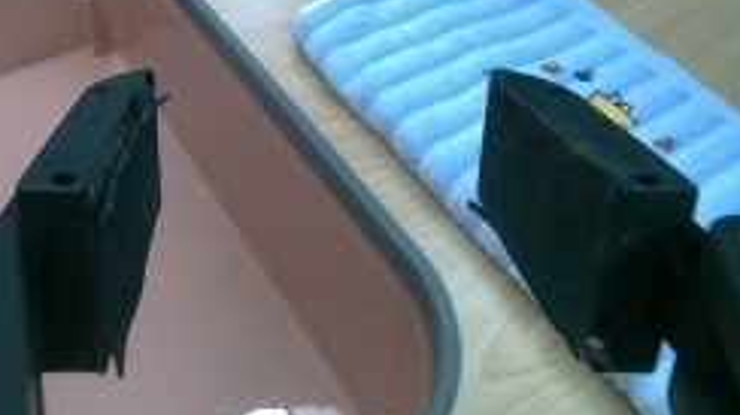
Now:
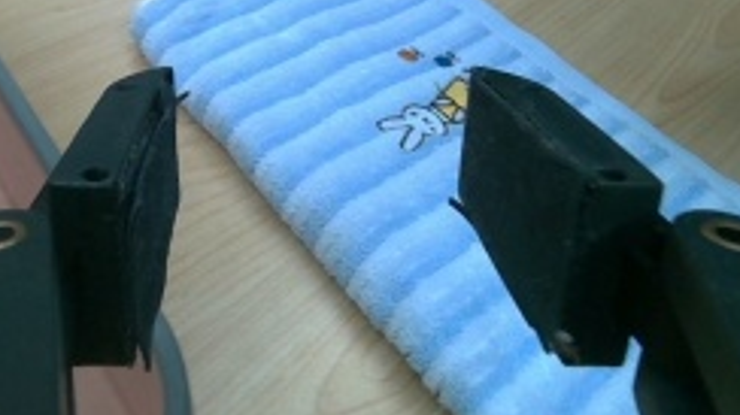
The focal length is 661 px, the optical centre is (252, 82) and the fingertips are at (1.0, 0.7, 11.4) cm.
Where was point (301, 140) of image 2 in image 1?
[461, 137]
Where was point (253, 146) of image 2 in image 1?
[417, 140]
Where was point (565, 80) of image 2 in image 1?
[702, 100]
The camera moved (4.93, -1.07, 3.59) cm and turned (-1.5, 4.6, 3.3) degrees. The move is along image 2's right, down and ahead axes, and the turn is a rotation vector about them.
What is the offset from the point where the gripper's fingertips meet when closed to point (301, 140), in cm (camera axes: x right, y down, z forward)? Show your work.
Same point in image 1: (461, 137)
Lens distortion: small
With the camera's turn undone = (461, 137) rotated by (1.5, -4.6, -3.3) degrees = (406, 108)
Disparity in x = 406 - 301 = 105 px
Pixels from centre = 406 - 252 = 154 px
Depth = (focal length × move right - pixels from centre × move ahead) / disparity = (661 × 4.93 - 154 × 3.59) / 105 = (3258.73 - 552.86) / 105 = 2705.87 / 105 = 25.8 cm
Right of the camera = (x - centre x) × depth / focal length = (301 - 252) × 25.8 / 661 = 1.9 cm
Down from the camera = (y - centre y) × depth / focal length = (140 - 82) × 25.8 / 661 = 2.3 cm
Offset = (right, down, depth) - fingertips = (1.9, 2.3, 25.8) - (1.0, 0.7, 11.4) = (0.9, 1.6, 14.4) cm
Between the fingers? no
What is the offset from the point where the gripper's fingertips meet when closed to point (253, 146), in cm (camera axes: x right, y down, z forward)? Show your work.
Same point in image 1: (417, 140)
Lens distortion: small
With the camera's turn undone = (417, 140) rotated by (1.5, -4.6, -3.3) degrees = (364, 114)
Disparity in x = 364 - 253 = 111 px
Pixels from centre = 364 - 252 = 112 px
Depth = (focal length × move right - pixels from centre × move ahead) / disparity = (661 × 4.93 - 112 × 3.59) / 111 = (3258.73 - 402.08) / 111 = 2856.65 / 111 = 25.7 cm
Right of the camera = (x - centre x) × depth / focal length = (253 - 252) × 25.7 / 661 = 0.0 cm
Down from the camera = (y - centre y) × depth / focal length = (146 - 82) × 25.7 / 661 = 2.5 cm
Offset = (right, down, depth) - fingertips = (0.0, 2.5, 25.7) - (1.0, 0.7, 11.4) = (-1.0, 1.8, 14.3) cm
Between the fingers? no
